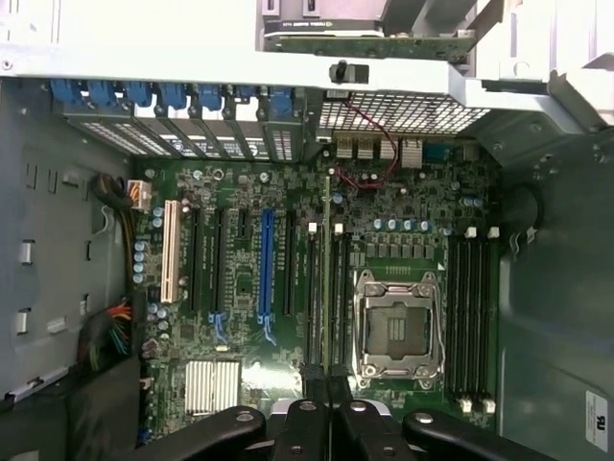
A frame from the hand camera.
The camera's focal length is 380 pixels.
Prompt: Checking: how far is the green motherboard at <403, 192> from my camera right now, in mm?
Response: 324 mm, roughly.

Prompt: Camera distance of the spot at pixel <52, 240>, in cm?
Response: The camera is 23.1 cm from the spot at pixel <52, 240>.

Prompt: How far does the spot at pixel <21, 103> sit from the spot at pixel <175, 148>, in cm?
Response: Straight line: 10.9 cm.

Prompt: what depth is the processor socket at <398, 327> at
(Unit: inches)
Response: Around 13.0 in.

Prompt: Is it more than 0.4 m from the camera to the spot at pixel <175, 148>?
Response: no

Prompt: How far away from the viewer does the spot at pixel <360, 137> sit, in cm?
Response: The depth is 31.5 cm.

